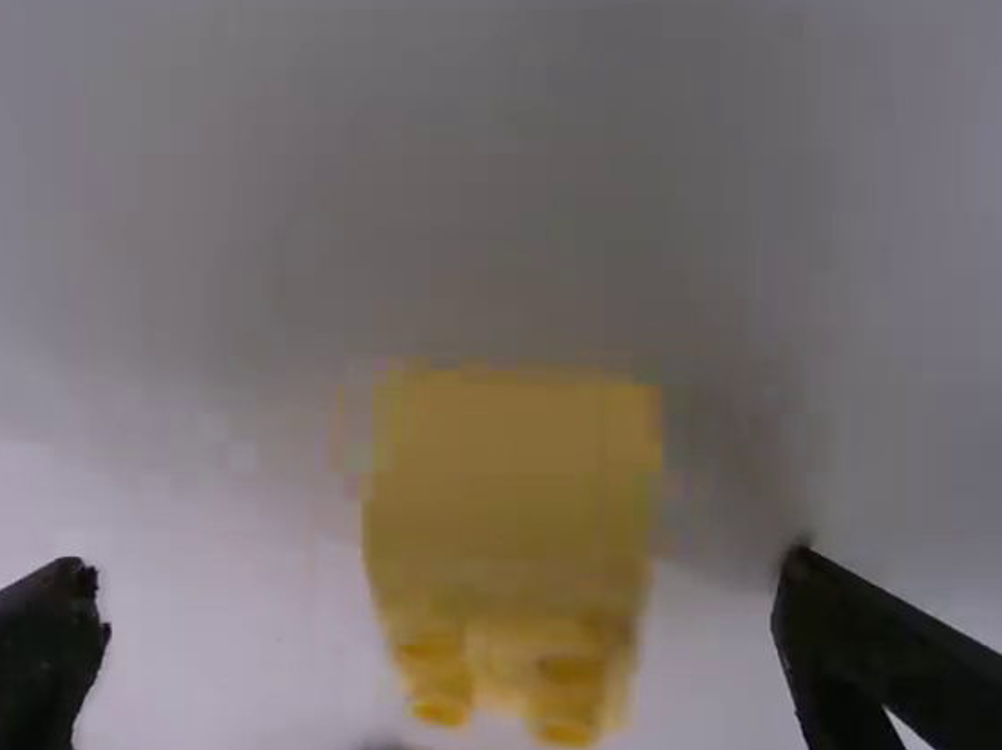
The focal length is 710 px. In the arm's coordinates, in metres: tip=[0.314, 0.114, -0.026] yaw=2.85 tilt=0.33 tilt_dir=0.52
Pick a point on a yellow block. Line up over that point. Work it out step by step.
Yellow block: at (514, 508)
Where the gripper would land: (437, 595)
Offset right in the picture ~ 0.009 m
Offset up in the picture ~ 0.022 m
Picture right, in the arm's axes = (cos(yaw), sin(yaw)) = (cos(2.85), sin(2.85)) = (-0.958, 0.287)
Picture up, in the arm's axes = (-sin(yaw), cos(yaw)) = (-0.287, -0.958)
Move = offset right * picture right + offset up * picture up = 0.009 * (-0.958, 0.287) + 0.022 * (-0.287, -0.958) = (-0.015, -0.018) m
New position = tip + move = (0.314, 0.114) + (-0.015, -0.018) = (0.299, 0.096) m
Distance to move = sqrt((-0.015)**2 + (-0.018)**2) = 0.023 m
Already lined up (within 0.02 m)? 0.023 >= 0.02, so no
